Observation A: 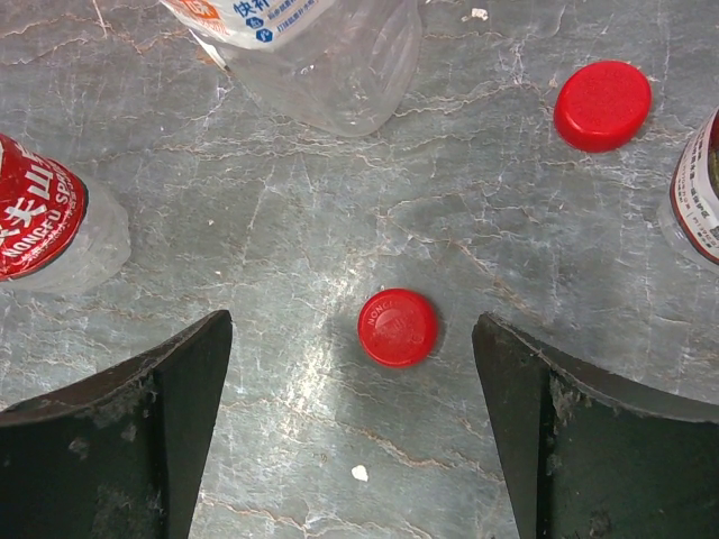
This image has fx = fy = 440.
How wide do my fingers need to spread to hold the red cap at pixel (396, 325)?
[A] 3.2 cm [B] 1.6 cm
[A]
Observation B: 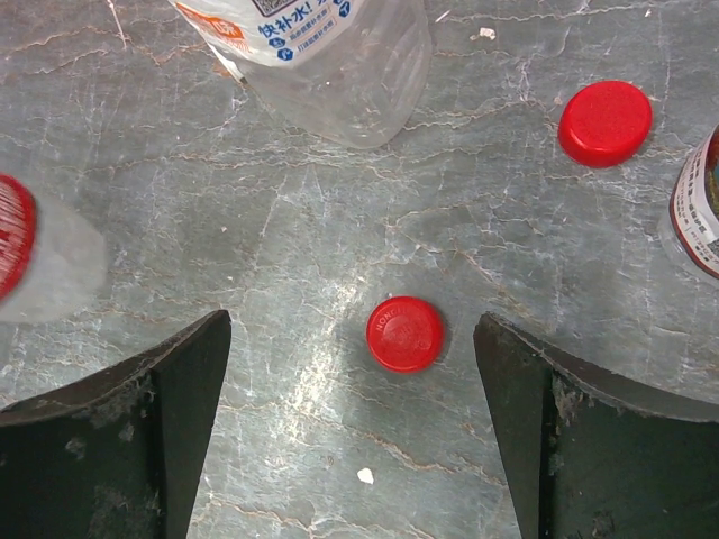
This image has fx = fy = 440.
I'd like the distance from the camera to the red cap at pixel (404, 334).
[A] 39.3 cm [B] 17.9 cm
[B]
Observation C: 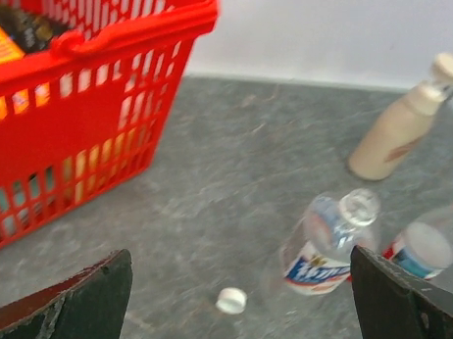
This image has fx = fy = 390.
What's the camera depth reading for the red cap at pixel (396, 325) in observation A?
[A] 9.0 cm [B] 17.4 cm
[B]
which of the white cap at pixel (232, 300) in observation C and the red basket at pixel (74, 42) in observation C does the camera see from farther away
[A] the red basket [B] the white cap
[B]
